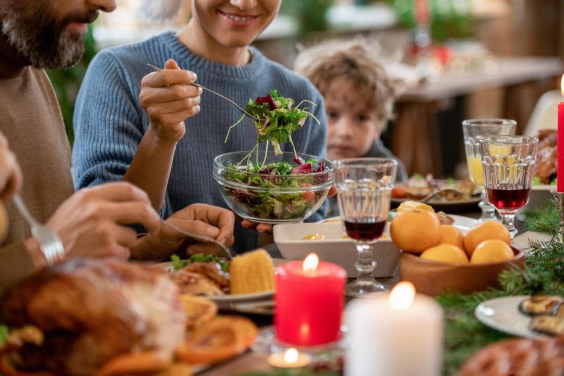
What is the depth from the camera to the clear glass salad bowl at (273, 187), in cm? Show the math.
Edges: (212, 172), (333, 182)
True size across the line of sight ≈ 17.5 cm
Apparent size = √((333 − 212)² + (182 − 172)²) = 121 px
Focal length ≈ 1270 px
Distance from the camera = focal length × true size ÷ apparent size = 1270 × 17.5 ÷ 121 = 183.7 cm
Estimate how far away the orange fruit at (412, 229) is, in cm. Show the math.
Edges: (389, 231), (440, 231)
True size across the line of sight ≈ 6.2 cm
Apparent size = 440 − 389 = 51 px
Distance from the camera = focal length × true size ÷ apparent size = 1270 × 6.2 ÷ 51 = 154.4 cm
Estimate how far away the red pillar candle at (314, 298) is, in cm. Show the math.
Edges: (305, 260), (305, 347)
True size across the line of sight ≈ 9.5 cm
Apparent size = 347 − 260 = 87 px
Distance from the camera = focal length × true size ÷ apparent size = 1270 × 9.5 ÷ 87 = 138.7 cm
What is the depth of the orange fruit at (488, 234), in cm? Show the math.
Edges: (463, 243), (508, 230)
True size across the line of sight ≈ 5.9 cm
Apparent size = √((508 − 463)² + (243 − 230)²) = 47 px
Distance from the camera = focal length × true size ÷ apparent size = 1270 × 5.9 ÷ 47 = 159.4 cm
